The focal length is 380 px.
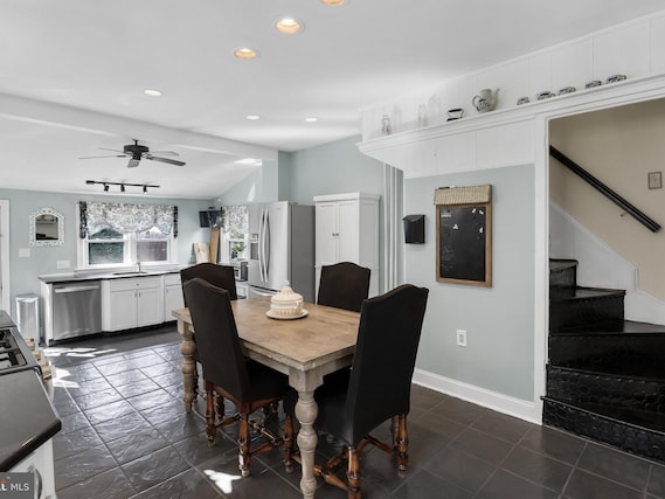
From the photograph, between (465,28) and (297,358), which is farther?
(465,28)

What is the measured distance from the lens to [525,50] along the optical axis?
2.66m

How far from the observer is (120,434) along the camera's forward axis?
2570 mm

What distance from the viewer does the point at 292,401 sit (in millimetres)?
2102

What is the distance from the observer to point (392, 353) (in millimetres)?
1863

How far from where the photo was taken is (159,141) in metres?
4.19

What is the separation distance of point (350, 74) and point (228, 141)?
2365mm

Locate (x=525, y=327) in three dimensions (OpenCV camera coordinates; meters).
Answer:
(1.39, 0.57, 2.79)

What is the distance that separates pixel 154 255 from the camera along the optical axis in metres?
6.33

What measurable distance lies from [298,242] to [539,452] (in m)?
3.09

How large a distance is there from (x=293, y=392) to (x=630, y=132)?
3229 mm

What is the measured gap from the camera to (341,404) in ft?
6.18

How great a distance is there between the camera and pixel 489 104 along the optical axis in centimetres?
287

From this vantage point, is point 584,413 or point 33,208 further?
point 33,208

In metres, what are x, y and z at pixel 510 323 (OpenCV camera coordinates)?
(1.32, 0.55, 2.87)

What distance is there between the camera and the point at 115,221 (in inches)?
227

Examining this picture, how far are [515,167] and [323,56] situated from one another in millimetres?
1579

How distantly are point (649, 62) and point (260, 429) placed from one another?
10.4 ft

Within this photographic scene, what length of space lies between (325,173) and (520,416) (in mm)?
3451

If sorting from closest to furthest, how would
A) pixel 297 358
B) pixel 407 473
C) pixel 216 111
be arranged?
pixel 297 358, pixel 407 473, pixel 216 111

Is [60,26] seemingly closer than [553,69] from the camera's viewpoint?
Yes

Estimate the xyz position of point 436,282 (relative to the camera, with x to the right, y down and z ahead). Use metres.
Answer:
(0.88, 0.28, 3.28)

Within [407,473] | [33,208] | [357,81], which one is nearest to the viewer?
[407,473]
